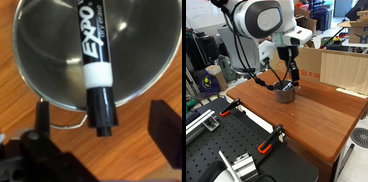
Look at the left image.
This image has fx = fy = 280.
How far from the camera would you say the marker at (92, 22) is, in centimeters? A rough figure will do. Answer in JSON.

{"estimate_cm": 18}

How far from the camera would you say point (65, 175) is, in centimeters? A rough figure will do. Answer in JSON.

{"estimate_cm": 9}

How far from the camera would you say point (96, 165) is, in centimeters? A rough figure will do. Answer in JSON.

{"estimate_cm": 31}

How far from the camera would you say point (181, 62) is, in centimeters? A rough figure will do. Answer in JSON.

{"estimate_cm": 27}

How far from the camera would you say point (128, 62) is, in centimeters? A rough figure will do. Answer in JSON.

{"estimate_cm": 21}

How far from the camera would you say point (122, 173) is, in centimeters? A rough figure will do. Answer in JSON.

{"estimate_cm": 33}

